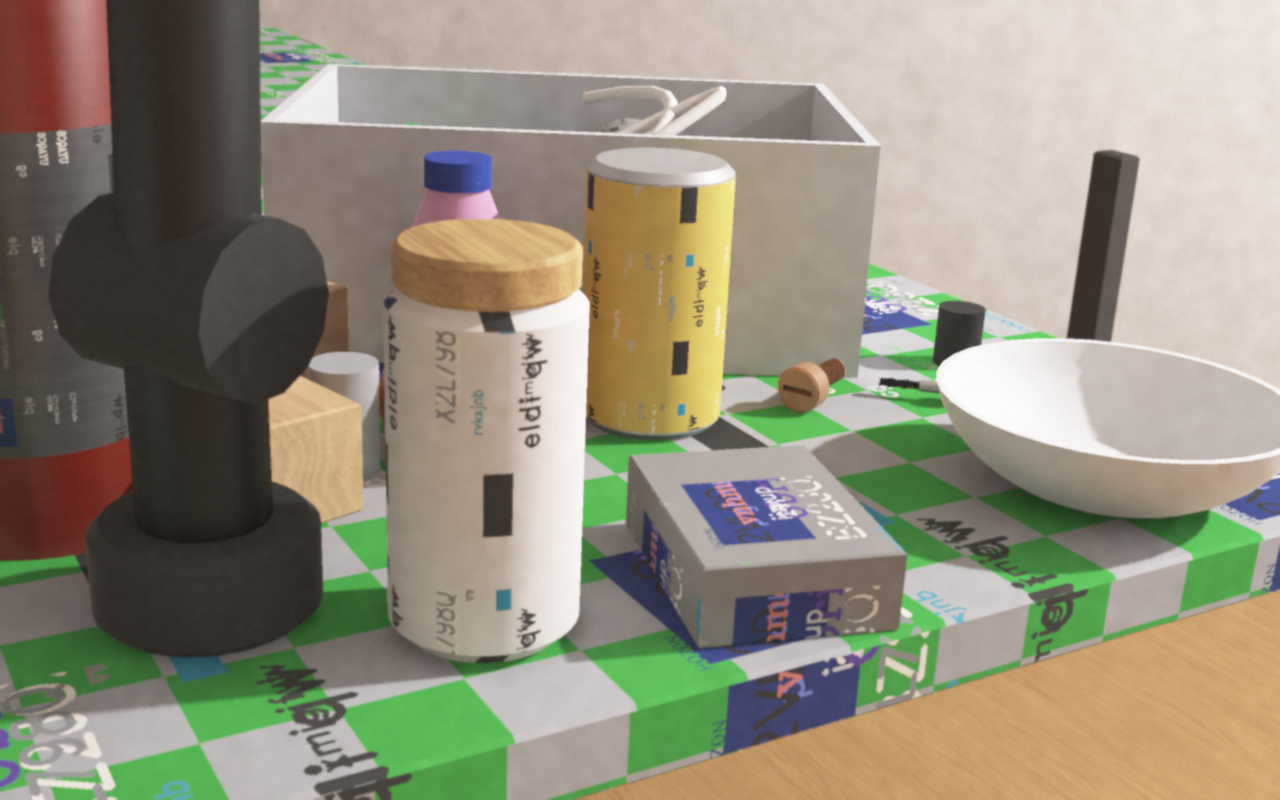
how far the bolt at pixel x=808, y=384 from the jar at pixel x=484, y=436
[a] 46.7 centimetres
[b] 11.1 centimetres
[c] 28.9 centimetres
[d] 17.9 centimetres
[c] 28.9 centimetres
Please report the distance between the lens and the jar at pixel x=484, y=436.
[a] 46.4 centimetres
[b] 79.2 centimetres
[a] 46.4 centimetres
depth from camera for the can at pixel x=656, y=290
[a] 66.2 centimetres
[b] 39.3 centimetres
[a] 66.2 centimetres
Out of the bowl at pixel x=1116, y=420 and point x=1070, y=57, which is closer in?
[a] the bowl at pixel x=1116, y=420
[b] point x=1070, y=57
[a] the bowl at pixel x=1116, y=420
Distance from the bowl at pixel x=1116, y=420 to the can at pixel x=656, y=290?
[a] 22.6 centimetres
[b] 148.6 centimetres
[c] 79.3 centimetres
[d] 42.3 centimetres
[a] 22.6 centimetres
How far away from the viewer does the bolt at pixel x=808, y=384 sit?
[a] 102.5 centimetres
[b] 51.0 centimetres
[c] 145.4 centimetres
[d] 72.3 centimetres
[d] 72.3 centimetres
